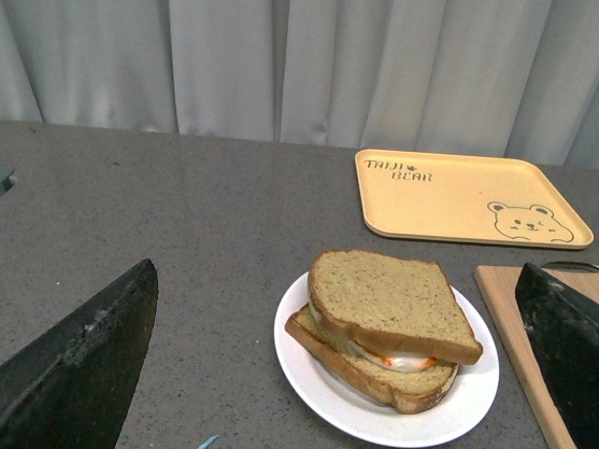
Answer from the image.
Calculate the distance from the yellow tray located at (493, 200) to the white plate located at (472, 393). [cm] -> The distance is about 36.3 centimetres.
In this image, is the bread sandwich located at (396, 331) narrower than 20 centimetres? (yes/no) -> yes
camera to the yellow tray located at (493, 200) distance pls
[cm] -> About 63.7 centimetres.
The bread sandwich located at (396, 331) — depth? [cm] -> The camera is 33.6 centimetres from the bread sandwich located at (396, 331).
